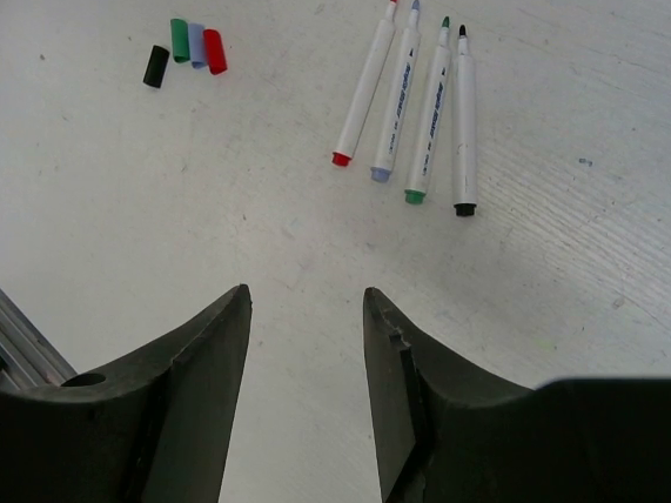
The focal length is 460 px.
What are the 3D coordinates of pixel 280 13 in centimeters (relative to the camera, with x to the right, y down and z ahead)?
(-3.9, -16.8, 32.0)

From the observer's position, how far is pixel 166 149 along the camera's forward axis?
0.356 metres

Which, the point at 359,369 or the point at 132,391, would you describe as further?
the point at 359,369

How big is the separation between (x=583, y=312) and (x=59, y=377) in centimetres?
41.9

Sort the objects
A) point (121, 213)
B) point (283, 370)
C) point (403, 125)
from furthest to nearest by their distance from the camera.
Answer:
point (121, 213) > point (283, 370) > point (403, 125)

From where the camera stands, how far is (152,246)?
14.21 inches

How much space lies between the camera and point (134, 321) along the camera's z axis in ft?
1.204

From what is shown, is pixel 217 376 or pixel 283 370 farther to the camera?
pixel 283 370

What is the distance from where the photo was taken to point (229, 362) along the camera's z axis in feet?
0.396

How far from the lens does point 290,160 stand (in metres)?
0.316

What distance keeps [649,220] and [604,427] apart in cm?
25.3

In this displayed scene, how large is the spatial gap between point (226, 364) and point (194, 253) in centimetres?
24.5

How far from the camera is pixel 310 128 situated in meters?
0.311

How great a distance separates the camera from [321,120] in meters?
0.308

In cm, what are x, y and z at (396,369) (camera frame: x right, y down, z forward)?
(1.1, 2.2, 8.7)

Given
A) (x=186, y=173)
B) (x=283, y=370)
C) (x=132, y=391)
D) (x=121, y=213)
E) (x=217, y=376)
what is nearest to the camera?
(x=132, y=391)

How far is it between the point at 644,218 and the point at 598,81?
0.253ft

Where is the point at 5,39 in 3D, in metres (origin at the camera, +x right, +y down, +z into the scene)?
(-0.319, -0.205, 0.430)

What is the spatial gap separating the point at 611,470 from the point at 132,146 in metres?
0.398

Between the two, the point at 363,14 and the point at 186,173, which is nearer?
the point at 363,14

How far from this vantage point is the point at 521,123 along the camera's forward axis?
263 millimetres

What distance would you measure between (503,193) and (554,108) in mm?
53

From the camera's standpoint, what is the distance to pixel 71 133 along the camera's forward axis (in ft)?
1.300
